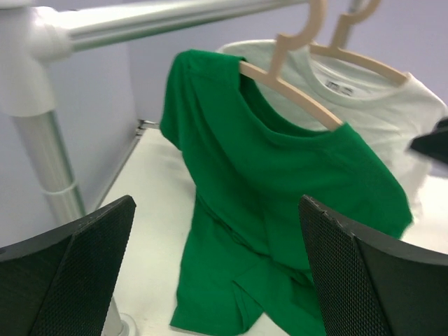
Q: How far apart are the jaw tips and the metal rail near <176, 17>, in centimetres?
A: 14 cm.
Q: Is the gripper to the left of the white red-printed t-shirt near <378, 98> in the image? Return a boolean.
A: True
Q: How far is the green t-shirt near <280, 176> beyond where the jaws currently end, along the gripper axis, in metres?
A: 0.18 m.
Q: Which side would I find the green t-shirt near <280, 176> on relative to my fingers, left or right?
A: Right.
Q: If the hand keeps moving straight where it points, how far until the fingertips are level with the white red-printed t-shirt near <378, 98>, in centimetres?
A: 31 cm.
